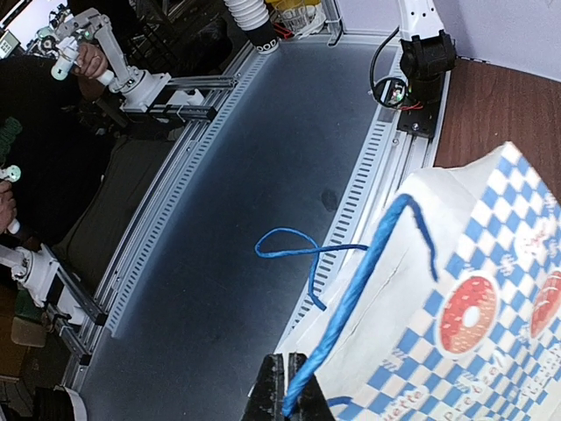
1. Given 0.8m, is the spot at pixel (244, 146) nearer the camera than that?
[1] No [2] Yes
[2]
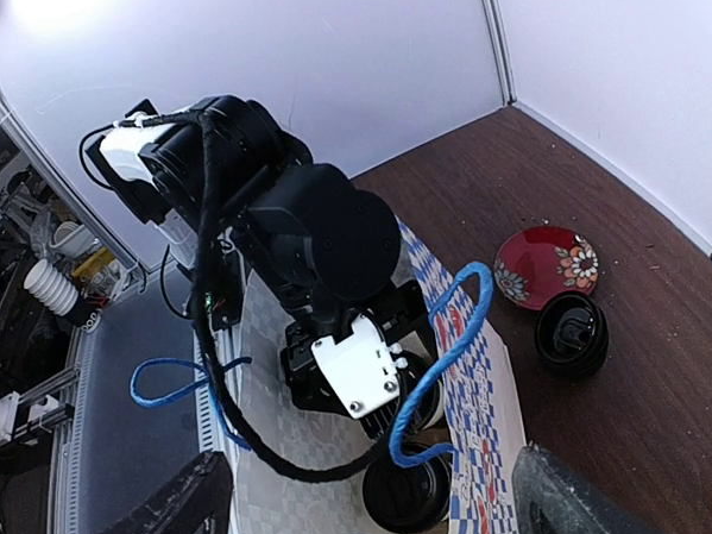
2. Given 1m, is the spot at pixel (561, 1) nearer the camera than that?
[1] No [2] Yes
[2]
